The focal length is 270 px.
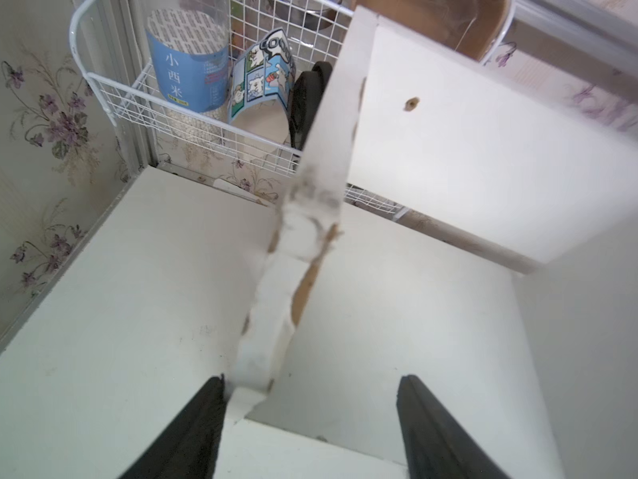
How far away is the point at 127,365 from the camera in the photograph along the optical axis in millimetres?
321

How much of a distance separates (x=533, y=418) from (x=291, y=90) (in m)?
0.284

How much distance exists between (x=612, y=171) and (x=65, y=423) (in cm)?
49.4

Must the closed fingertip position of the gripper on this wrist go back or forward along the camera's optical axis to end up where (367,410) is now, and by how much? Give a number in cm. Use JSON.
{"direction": "forward", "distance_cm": 5.1}

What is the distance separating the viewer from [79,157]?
380 millimetres

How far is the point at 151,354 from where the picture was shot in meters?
0.335

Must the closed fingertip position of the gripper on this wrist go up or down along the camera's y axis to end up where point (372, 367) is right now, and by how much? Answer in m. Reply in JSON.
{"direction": "down", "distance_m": 0.021}

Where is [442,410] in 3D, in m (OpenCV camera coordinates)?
(0.034, 0.044, 0.075)

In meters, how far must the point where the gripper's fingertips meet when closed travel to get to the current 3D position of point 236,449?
0.296

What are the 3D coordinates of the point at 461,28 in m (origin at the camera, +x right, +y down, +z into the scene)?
(0.119, -0.166, 0.225)

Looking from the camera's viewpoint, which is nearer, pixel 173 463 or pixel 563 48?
pixel 173 463

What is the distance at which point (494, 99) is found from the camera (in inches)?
5.30

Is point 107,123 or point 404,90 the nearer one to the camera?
point 404,90

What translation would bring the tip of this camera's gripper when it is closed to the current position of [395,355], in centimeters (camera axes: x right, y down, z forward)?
(4.8, 1.8, 7.1)

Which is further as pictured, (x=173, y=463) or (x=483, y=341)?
(x=483, y=341)

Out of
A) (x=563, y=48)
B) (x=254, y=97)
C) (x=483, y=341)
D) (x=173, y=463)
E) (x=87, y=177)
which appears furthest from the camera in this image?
(x=87, y=177)

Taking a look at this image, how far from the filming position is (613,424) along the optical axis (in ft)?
0.500

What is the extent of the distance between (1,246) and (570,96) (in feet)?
2.409

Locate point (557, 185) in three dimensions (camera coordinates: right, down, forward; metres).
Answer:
(0.139, -0.030, 0.158)

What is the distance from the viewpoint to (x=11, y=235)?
0.317 meters

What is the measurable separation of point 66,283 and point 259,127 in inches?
13.20

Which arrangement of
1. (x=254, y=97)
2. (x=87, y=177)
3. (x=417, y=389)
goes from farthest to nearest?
(x=87, y=177), (x=254, y=97), (x=417, y=389)

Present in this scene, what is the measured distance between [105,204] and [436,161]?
1.742 ft

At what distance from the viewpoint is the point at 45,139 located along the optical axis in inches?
12.74

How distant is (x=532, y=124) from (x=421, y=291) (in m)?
0.113

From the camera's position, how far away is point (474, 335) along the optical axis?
190mm

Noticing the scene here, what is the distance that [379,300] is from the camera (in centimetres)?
18.4
